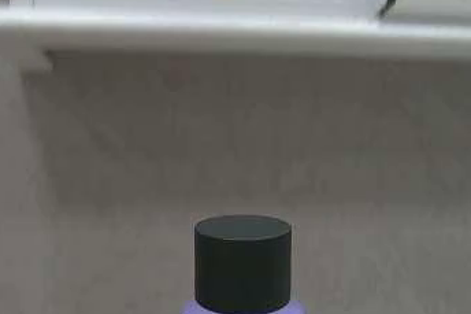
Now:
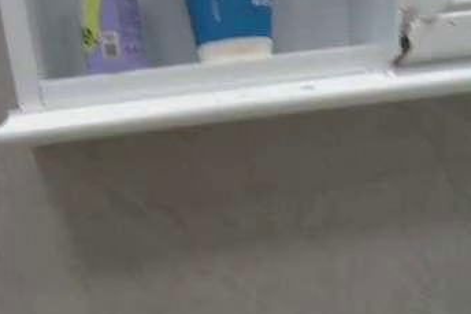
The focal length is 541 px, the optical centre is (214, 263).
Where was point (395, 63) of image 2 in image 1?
[380, 14]
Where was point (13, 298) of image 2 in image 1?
out of view
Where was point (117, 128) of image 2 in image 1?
[101, 33]
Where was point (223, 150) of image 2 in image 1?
[207, 102]
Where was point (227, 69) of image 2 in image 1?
out of view
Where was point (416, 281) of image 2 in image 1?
[387, 262]
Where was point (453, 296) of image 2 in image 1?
[422, 283]
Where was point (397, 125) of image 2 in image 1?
[380, 102]
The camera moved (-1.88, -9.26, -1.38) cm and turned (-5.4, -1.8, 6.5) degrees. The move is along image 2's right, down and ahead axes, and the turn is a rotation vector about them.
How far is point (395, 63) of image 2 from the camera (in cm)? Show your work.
Match in image 1: (380, 14)
Lens distortion: small
Without the rotation = (380, 14) rotated by (5.4, 1.8, -6.5) degrees = (374, -73)
Shift in y = -73 − 63 = -136 px
Pixels from centre = -73 − 263 = -336 px
Depth = (focal length × move down − pixels from centre × move ahead) ÷ shift = (541 × (-9.26) − (-336) × (-1.38)) ÷ (-136) = (-5009.66 − 463.68) ÷ (-136) = -5473.34 ÷ (-136) = 40.2 cm
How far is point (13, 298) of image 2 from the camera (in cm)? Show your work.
Match in image 1: out of view, so can't triangulate
Estimated depth ≈ 51.9 cm
